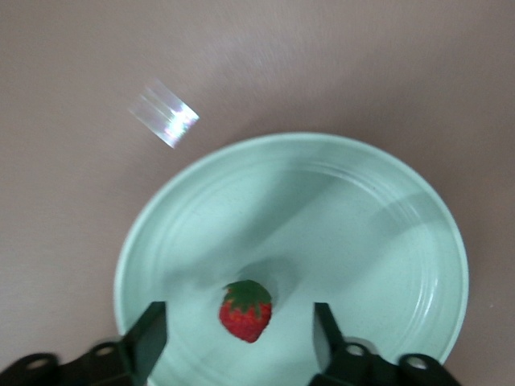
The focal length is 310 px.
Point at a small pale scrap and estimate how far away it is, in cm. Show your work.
Location: (158, 108)
Edges: (142, 94), (185, 132)
Size in the image = √((185 - 142)² + (132 - 94)²) = 57 px
Physical size ≈ 3.0 cm
Depth = focal length · physical size / size in the image = 310 · 3.0 / 57 = 16.3 cm
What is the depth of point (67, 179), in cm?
17.6
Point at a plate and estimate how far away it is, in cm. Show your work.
Location: (320, 217)
Edges: (114, 289), (458, 231)
Size in the image = √((458 - 114)² + (289 - 231)²) = 349 px
Physical size ≈ 18.8 cm
Depth = focal length · physical size / size in the image = 310 · 18.8 / 349 = 16.7 cm
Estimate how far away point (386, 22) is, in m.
0.16
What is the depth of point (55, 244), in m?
0.19
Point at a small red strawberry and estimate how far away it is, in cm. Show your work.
Location: (245, 310)
Edges: (232, 333), (257, 283)
Size in the image = √((257 - 232)² + (333 - 283)²) = 56 px
Physical size ≈ 3.1 cm
Depth = focal length · physical size / size in the image = 310 · 3.1 / 56 = 17.2 cm
